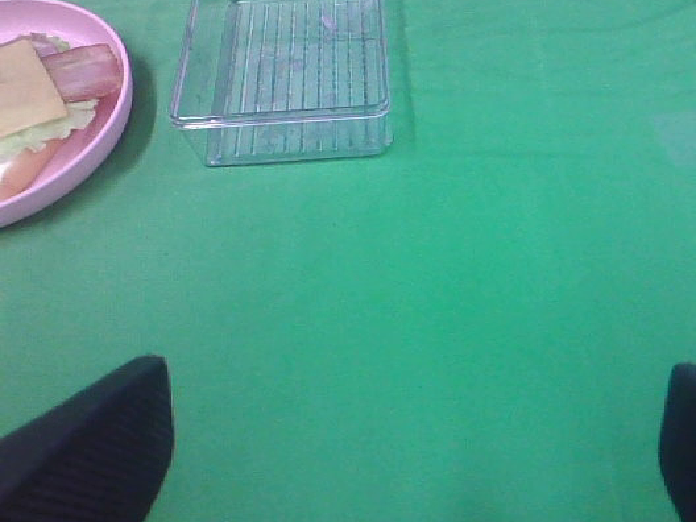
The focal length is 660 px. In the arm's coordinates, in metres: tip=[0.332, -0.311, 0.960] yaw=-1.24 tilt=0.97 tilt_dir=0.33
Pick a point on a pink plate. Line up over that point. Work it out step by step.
Pink plate: pixel (86, 148)
Spot straight below the gripper: below the picture
Offset right in the picture ≈ -0.194 m
Offset up in the picture ≈ 0.229 m
Picture right, in the arm's axes = (cos(yaw), sin(yaw)) = (cos(-1.24), sin(-1.24)) = (0.325, -0.946)
Picture up, in the arm's axes = (-sin(yaw), cos(yaw)) = (0.946, 0.325)
Move = offset right × picture right + offset up × picture up = -0.194 × (0.325, -0.946) + 0.229 × (0.946, 0.325) = (0.154, 0.258) m
Goal = tip + move = (0.332, -0.311) + (0.154, 0.258) = (0.486, -0.053) m
Length of the move = √(0.154² + 0.258²) = 0.300 m
Lined up already (within 0.02 m)? 0.300 ≥ 0.02, so no
